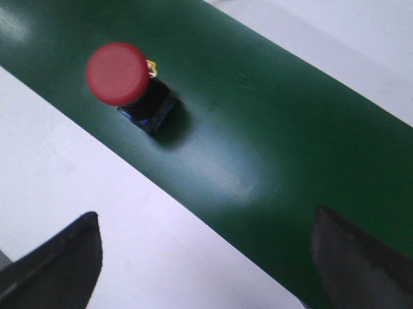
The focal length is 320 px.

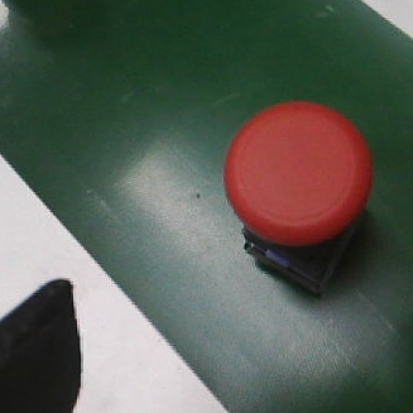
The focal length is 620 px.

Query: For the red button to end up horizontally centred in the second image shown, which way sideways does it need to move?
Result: left
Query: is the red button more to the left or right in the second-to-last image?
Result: left
